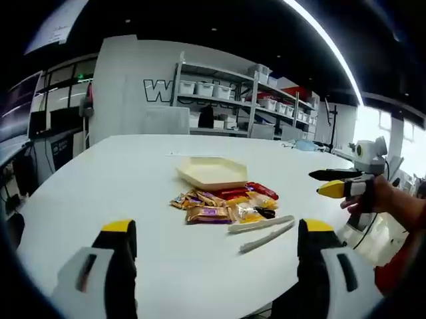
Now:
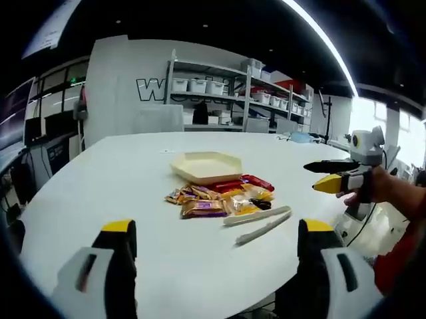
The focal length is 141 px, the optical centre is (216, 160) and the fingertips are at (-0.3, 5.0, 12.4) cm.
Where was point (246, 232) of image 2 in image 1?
[250, 240]
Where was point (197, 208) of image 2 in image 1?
[202, 214]
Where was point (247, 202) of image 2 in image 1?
[251, 210]
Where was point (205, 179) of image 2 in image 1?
[210, 185]
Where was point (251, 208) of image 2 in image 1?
[256, 216]
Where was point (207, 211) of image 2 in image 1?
[212, 217]
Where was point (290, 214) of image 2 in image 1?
[293, 224]
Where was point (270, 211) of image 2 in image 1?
[274, 219]
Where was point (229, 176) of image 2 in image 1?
[235, 183]
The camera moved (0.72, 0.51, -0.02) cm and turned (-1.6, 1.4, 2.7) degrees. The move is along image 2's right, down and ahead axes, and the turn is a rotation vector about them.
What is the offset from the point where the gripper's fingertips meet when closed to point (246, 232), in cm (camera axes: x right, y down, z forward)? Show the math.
Same point in image 1: (250, 240)
Lens distortion: too large to triangulate
Depth by eye ≈ 20.2 cm
Right of the camera ≈ 4.8 cm
Down from the camera ≈ 11.7 cm
From the fingertips = (right, down, depth) − fingertips = (4.8, 11.7, 20.2) − (-0.3, 5.0, 12.4) = (5.1, 6.7, 7.8) cm
Would closing now pinch that exact spot? no
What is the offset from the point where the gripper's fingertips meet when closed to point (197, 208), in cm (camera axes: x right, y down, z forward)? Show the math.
Same point in image 1: (202, 214)
Lens distortion: small
With the camera's turn undone = (202, 214) rotated by (1.6, -1.4, -2.7) degrees = (201, 210)
Disparity in x = 201 − 197 = 4 px, too small to triangulate
Depth by eye ≈ 23.3 cm
Right of the camera ≈ -3.3 cm
Down from the camera ≈ 8.3 cm
From the fingertips = (right, down, depth) − fingertips = (-3.3, 8.3, 23.3) − (-0.3, 5.0, 12.4) = (-3.0, 3.3, 10.9) cm
Would closing now pinch that exact spot? no
